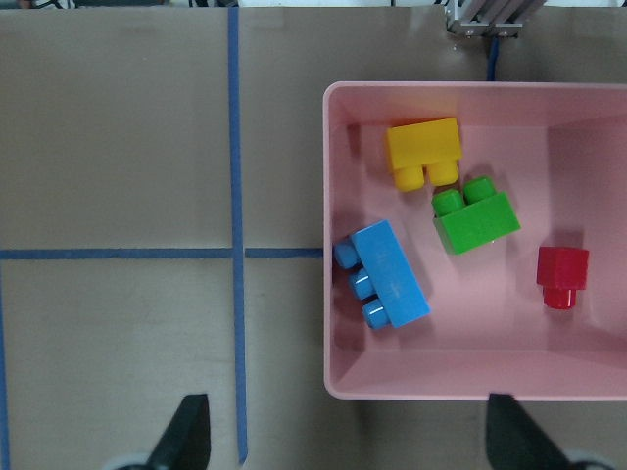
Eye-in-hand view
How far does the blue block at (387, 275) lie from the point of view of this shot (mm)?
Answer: 410 millimetres
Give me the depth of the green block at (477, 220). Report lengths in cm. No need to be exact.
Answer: 41 centimetres
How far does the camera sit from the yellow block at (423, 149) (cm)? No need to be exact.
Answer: 41 centimetres
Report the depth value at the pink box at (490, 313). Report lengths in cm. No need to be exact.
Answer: 45 centimetres
